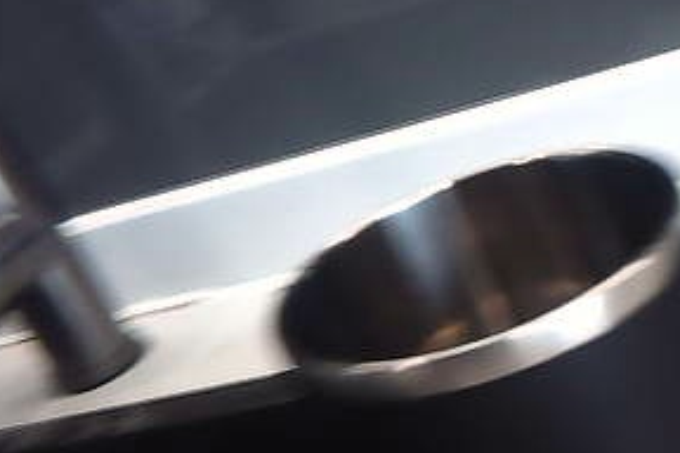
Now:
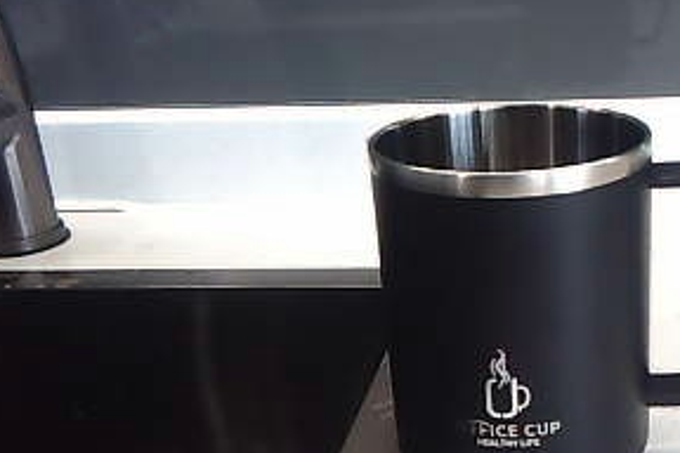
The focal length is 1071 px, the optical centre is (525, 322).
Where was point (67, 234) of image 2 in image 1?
[140, 350]
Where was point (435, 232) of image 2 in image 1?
[385, 443]
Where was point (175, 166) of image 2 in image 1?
[246, 240]
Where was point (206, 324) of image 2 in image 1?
[282, 447]
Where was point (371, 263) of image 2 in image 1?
hidden
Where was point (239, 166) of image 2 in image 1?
[312, 225]
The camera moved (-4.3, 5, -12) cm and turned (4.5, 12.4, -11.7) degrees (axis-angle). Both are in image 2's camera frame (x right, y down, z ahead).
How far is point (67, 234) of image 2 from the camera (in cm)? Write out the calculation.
In image 1: (140, 350)
Lens distortion: small
Corrected for the turn = (140, 350) rotated by (-4.5, -12.4, 11.7) degrees = (-155, 329)
Disparity in x = -155 - 67 = -222 px
Pixels from centre = -155 - 525 = -680 px
Depth = (focal length * move right - pixels from centre * move ahead) / disparity = (1071 * (-4.3) - (-680) * (-12)) / (-222) = (-4605.3 - 8160) / (-222) = -12765.3 / (-222) = 57.5 cm
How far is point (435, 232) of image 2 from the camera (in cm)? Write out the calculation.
In image 1: (385, 443)
Lens distortion: small
Corrected for the turn = (385, 443) rotated by (-4.5, -12.4, 11.7) degrees = (104, 480)
Disparity in x = 104 - 435 = -331 px
Pixels from centre = 104 - 525 = -421 px
Depth = (focal length * move right - pixels from centre * move ahead) / disparity = (1071 * (-4.3) - (-421) * (-12)) / (-331) = (-4605.3 - 5052) / (-331) = -9657.3 / (-331) = 29.2 cm
